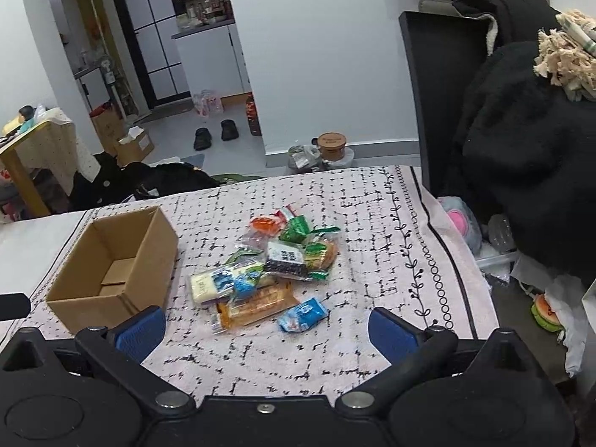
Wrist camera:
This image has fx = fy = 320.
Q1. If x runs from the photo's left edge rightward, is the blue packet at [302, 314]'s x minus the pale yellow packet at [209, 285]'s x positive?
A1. yes

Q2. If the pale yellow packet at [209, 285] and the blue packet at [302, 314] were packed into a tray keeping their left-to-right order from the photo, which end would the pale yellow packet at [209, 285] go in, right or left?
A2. left

